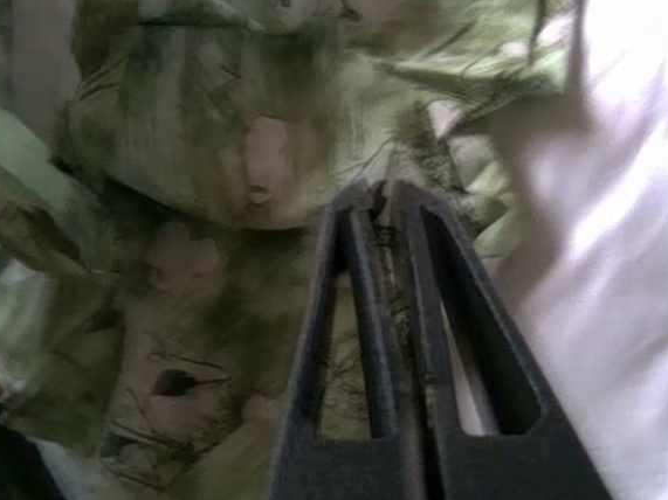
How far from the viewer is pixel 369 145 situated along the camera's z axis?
35.4 centimetres

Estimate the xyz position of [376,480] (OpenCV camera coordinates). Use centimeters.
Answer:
(0.4, 2.4, 8.0)

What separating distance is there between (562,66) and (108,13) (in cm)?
20.6

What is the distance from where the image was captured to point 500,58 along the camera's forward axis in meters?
0.345

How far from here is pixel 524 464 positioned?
0.080 meters

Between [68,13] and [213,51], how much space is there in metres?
0.070

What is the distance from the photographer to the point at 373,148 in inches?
13.88

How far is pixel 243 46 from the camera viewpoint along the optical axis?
36.6 centimetres

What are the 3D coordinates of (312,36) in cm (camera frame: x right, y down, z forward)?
(-1.1, -10.5, 36.8)

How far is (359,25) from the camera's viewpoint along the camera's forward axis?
36.7 cm

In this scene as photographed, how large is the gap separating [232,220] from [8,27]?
0.131m

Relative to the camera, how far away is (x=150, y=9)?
0.345 m

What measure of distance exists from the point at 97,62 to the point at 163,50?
0.032 meters

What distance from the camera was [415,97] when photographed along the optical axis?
35.3 centimetres

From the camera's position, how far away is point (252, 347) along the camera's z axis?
0.369m

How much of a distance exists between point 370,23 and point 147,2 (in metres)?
0.106

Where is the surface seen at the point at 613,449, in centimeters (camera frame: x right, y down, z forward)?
(10.9, 7.8, 29.8)

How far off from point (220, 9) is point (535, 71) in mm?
149
